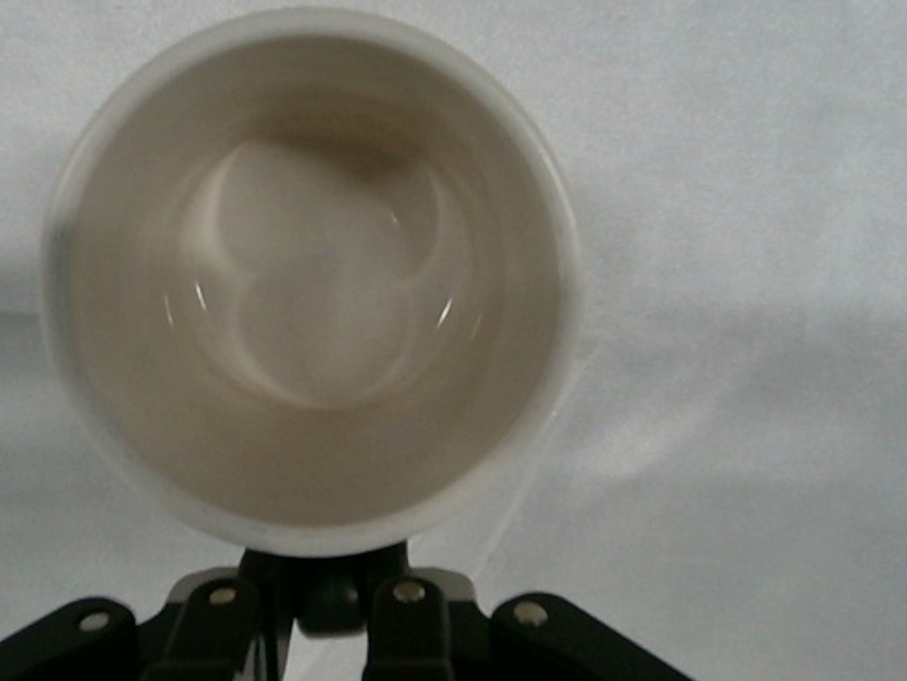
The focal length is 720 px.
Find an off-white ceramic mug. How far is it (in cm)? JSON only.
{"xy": [312, 279], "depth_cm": 20.2}
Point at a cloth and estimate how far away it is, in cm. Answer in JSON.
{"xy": [724, 8], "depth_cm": 22.7}
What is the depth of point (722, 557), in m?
0.241
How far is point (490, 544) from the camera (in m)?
0.241
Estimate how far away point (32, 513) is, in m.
0.241
